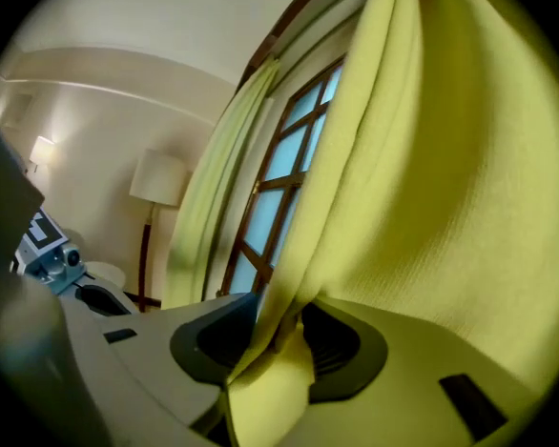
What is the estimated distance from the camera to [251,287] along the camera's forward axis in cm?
44.5

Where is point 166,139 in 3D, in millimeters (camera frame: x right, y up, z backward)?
(-1129, 827, -1083)

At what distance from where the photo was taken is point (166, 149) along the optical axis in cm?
110.5

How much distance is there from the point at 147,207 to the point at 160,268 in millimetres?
591

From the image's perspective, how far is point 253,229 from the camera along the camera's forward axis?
1.865 ft

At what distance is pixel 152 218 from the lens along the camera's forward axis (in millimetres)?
1054

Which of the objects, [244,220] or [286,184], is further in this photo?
[244,220]

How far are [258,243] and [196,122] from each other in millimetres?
1567

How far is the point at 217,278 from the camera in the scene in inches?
29.25

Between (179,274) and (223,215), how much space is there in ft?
1.271

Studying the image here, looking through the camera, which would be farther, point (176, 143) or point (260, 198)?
point (176, 143)

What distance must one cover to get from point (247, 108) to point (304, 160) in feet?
1.775

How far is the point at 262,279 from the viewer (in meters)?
0.395

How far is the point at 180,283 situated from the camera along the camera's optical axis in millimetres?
611

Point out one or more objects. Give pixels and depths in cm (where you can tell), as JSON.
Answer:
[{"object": "floor lamp", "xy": [161, 180], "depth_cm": 90.0}, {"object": "dark-framed window", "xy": [281, 174]}]

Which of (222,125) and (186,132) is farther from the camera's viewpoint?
(186,132)

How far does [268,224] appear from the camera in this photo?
0.465 m

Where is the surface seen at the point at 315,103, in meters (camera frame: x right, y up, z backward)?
(0.127, 0.429, -0.411)
